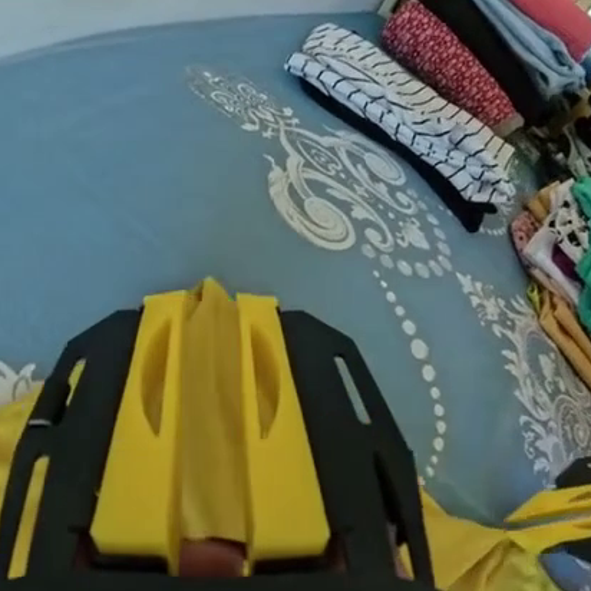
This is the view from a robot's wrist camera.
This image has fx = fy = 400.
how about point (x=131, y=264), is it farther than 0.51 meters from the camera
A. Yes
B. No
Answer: B.
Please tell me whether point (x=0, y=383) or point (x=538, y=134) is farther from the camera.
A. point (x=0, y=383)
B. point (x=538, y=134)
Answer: B.
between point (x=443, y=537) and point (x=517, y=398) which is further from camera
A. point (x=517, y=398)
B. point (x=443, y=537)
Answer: A.
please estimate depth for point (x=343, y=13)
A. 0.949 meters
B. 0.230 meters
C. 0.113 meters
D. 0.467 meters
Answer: A.
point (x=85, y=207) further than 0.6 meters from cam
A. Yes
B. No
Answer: B.
